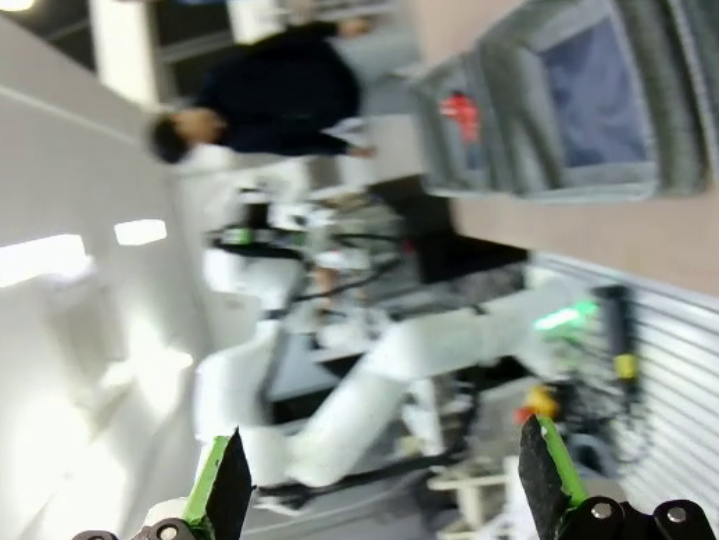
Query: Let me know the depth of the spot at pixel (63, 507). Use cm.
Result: 204.7 centimeters
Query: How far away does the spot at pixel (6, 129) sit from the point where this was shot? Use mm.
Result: 2364 millimeters
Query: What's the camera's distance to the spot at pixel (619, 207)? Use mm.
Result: 531 millimeters
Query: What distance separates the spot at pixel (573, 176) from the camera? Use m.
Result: 0.592 meters
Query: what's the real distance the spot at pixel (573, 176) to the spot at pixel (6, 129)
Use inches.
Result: 117.6 inches
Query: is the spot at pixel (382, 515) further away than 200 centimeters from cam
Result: yes
